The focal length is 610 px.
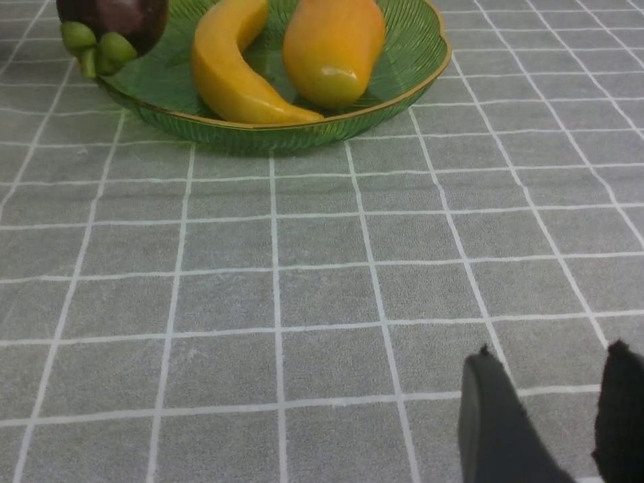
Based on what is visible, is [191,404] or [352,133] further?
[352,133]

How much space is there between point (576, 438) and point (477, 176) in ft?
0.554

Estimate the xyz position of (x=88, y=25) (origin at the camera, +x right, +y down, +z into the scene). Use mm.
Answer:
(-132, -122, 346)

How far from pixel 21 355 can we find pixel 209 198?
126 millimetres

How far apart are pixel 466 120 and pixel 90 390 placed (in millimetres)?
284

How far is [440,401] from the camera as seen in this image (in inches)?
9.55

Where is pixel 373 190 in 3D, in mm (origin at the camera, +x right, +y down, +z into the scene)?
(29, -29, 345)

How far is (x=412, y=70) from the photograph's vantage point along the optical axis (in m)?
0.425

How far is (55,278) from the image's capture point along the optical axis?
28.9 centimetres

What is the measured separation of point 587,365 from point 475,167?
146 mm

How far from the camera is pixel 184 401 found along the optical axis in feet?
0.788

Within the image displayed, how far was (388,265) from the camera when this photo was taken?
300 millimetres

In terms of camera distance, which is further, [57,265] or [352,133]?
[352,133]

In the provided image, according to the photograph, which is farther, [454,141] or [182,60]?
[182,60]

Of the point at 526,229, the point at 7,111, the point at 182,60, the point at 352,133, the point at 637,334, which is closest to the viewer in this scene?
the point at 637,334

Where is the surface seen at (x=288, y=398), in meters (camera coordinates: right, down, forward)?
(-0.014, 0.063, 0.242)

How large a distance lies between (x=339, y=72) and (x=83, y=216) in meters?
0.168

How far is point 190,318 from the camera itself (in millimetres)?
273

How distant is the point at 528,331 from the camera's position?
0.270 metres

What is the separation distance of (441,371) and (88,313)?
0.518ft

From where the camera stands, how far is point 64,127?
15.22 inches

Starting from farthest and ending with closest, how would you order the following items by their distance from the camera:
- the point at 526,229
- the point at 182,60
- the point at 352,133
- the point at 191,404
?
the point at 182,60
the point at 352,133
the point at 526,229
the point at 191,404

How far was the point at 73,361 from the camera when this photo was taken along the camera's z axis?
0.833 ft
